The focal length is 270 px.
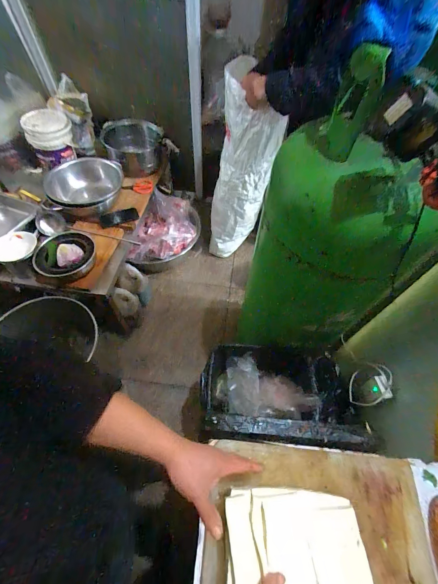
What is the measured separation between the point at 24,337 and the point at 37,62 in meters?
1.421

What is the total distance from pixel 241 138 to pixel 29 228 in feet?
3.291

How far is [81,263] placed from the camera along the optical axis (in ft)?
3.286

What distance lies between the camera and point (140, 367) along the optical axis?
1.335 m

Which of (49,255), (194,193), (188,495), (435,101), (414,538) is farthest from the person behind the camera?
(194,193)

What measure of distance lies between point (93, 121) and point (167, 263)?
2.959 feet

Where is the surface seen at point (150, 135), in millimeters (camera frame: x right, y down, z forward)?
(-377, -865, 1469)

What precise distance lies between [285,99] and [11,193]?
1.267 meters

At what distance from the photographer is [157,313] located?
59.93 inches

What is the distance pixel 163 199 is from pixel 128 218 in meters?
0.375

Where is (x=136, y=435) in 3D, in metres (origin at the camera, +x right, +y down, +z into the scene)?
(-0.112, 0.194, 0.361)

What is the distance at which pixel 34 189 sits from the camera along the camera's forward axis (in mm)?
1292

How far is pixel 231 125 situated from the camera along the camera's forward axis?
1.104 m

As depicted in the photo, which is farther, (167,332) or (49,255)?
(167,332)

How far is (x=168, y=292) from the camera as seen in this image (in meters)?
1.585

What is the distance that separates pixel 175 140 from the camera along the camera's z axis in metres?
1.511

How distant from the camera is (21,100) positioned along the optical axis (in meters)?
1.383

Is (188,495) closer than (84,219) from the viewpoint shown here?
Yes

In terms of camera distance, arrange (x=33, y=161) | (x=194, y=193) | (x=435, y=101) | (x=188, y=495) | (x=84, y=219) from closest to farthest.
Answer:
(x=188, y=495) → (x=435, y=101) → (x=84, y=219) → (x=33, y=161) → (x=194, y=193)

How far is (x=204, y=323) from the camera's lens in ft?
4.994

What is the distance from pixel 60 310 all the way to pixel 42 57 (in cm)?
135.0

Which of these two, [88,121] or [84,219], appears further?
[88,121]

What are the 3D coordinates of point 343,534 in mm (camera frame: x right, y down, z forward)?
(175, 341, 374)
